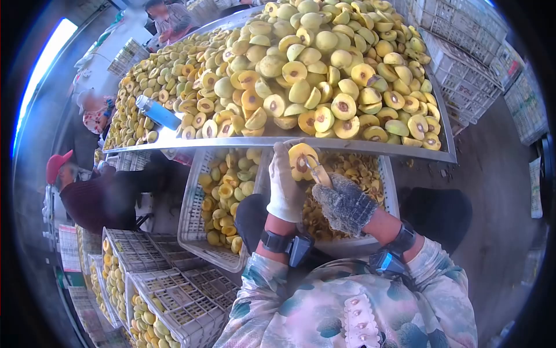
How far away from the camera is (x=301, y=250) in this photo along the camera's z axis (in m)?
0.299

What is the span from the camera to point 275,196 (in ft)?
1.010

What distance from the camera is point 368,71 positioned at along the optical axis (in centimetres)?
34.6

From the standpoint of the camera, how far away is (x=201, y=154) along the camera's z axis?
76.0cm

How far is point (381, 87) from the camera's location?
1.204 ft

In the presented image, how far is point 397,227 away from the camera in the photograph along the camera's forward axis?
231 mm

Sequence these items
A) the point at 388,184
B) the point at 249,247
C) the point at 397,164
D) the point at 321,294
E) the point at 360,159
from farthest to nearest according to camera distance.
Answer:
the point at 397,164 > the point at 360,159 > the point at 388,184 > the point at 249,247 > the point at 321,294

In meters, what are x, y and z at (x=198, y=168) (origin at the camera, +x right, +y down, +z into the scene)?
(-0.393, -0.049, 0.748)

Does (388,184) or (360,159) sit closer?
(388,184)

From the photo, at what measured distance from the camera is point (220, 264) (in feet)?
1.910

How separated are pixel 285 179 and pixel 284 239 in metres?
0.113

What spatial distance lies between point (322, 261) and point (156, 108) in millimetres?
777

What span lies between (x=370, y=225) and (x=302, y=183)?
0.137 metres

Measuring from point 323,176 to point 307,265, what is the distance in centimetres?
25.1

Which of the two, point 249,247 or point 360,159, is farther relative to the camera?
point 360,159

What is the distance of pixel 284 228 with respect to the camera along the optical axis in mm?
310

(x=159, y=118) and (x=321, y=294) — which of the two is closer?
(x=321, y=294)

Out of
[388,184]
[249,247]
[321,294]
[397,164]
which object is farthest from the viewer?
[397,164]

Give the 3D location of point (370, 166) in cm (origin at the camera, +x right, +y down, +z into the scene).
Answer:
(32.7, -4.9, 61.6)

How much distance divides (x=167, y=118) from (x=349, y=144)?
0.679 metres

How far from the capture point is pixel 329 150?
72.1 centimetres

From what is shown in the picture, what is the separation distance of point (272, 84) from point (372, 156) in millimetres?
450

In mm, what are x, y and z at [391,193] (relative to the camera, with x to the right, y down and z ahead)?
(355, 47, 511)
